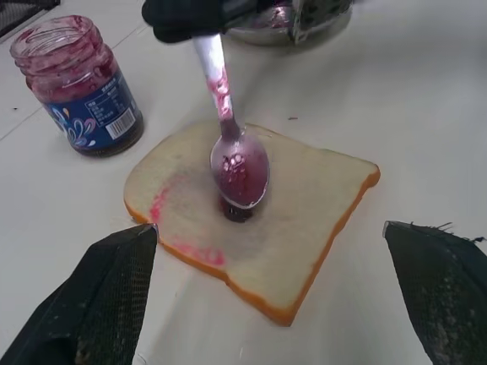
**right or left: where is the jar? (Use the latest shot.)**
Left.

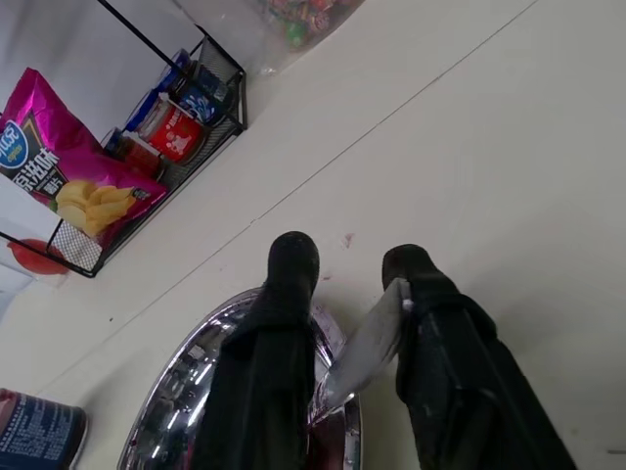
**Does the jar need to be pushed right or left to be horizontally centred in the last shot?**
Right.

